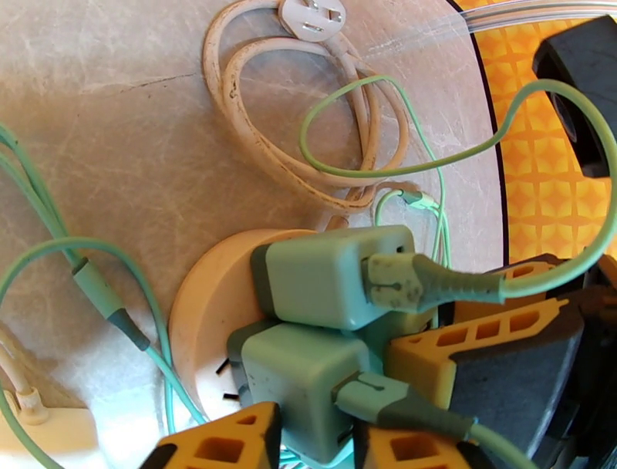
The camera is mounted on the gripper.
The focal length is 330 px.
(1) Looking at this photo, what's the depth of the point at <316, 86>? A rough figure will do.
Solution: 17cm.
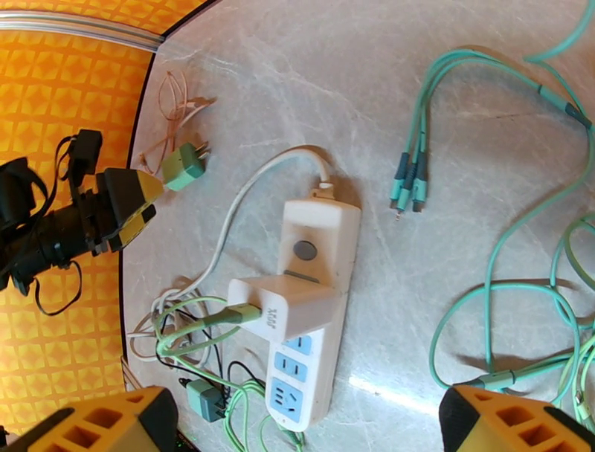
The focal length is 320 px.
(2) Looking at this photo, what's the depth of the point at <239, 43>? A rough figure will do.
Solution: 31cm.
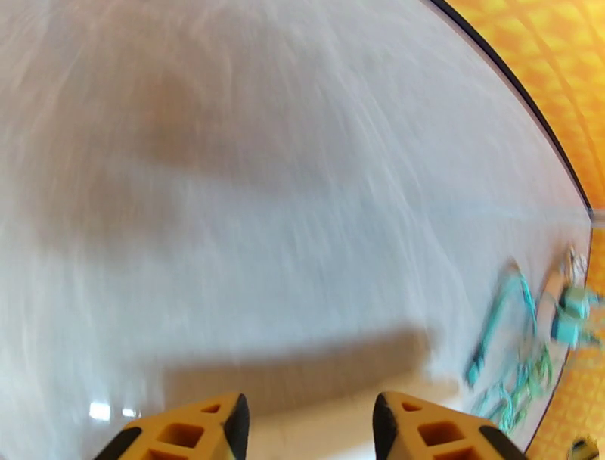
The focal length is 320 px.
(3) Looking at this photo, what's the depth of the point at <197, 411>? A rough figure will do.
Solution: 7cm.
